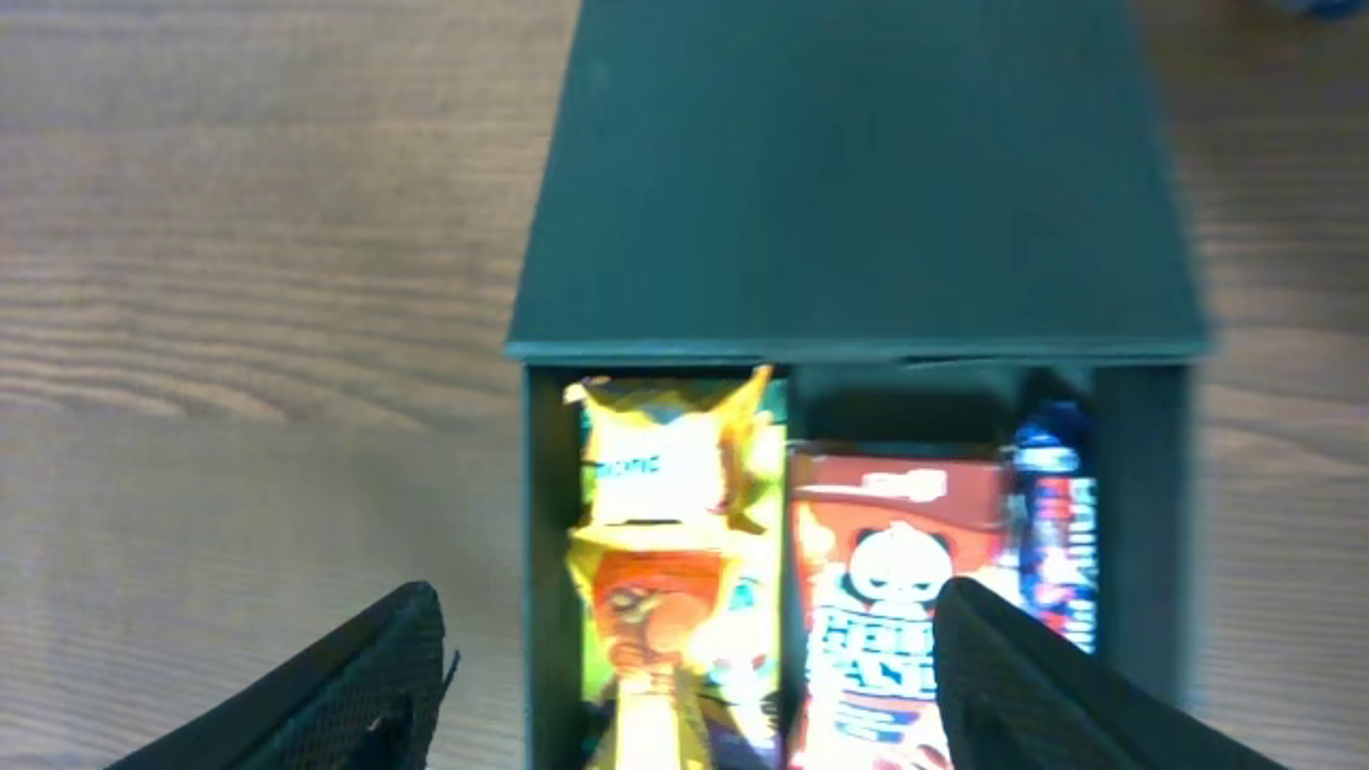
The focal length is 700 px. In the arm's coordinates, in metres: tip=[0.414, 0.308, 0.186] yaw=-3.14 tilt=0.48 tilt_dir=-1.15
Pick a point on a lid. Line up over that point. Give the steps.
Lid: pixel (858, 185)
Spot straight below the gripper: (772, 484)
Offset right in the picture: about 0.028 m
Offset up in the picture: about 0.100 m
Picture right, in the arm's axes = (cos(yaw), sin(yaw)) = (cos(-3.14), sin(-3.14)) = (-1.000, -0.002)
Picture up, in the arm's axes = (-sin(yaw), cos(yaw)) = (0.002, -1.000)
Move = offset right * picture right + offset up * picture up = 0.028 * (-1.000, -0.002) + 0.100 * (0.002, -1.000) = (-0.028, -0.100) m
New position = tip + move = (0.414, 0.308) + (-0.028, -0.100) = (0.386, 0.208) m
Distance to move = sqrt((-0.028)^2 + (-0.100)^2) = 0.104 m
Already lined up (within 0.02 m)? 0.104 >= 0.02, so no
